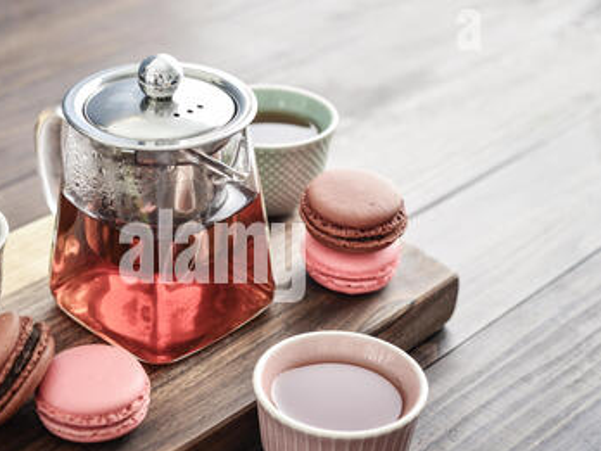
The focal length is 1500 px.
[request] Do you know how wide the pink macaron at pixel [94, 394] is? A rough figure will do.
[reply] 5cm
